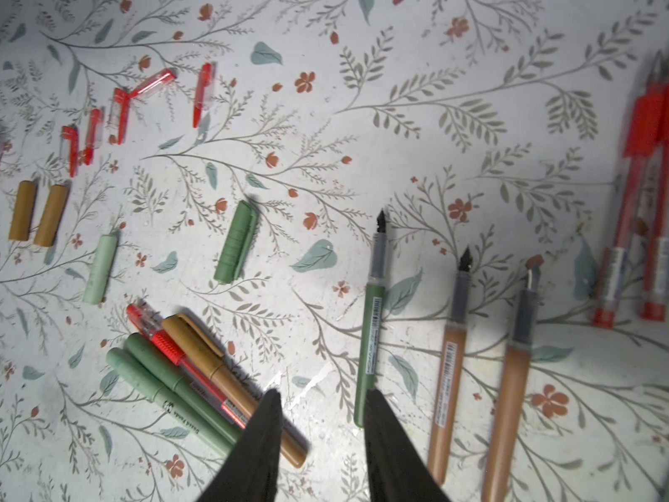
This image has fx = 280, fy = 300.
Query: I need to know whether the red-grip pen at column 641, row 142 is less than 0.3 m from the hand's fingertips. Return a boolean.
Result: true
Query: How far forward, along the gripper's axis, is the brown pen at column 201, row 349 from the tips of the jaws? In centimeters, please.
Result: The brown pen at column 201, row 349: 8.8 cm.
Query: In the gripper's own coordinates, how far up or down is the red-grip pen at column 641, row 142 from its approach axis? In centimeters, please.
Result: Shift 6.8 cm up.
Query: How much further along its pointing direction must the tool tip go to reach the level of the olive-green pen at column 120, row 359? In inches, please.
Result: That'd be 3.8 in.
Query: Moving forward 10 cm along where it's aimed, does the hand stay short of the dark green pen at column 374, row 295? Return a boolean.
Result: false
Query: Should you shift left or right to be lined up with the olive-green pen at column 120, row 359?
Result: It's left for the olive-green pen at column 120, row 359.
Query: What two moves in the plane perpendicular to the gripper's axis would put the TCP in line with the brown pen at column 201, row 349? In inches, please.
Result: You'd move 3.6 in left and 2.6 in down.
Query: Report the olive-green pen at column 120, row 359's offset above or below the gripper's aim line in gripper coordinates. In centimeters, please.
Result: Go 8.6 cm down.
